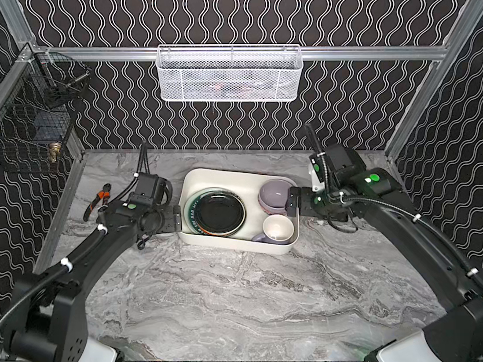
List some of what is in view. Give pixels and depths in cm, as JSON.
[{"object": "orange black pliers", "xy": [107, 186], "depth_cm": 111.2}, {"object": "white wire mesh basket", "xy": [269, 76], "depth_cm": 96.3}]
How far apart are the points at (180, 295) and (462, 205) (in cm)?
80.4
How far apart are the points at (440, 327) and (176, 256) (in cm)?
66.4
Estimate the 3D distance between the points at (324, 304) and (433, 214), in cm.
47.6
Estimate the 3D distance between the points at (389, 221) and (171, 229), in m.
0.479
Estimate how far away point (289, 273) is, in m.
0.929
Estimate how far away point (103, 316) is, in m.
0.856
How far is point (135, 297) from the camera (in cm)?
88.9
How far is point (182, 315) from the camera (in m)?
0.857
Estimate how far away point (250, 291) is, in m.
0.901
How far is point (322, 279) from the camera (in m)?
0.923
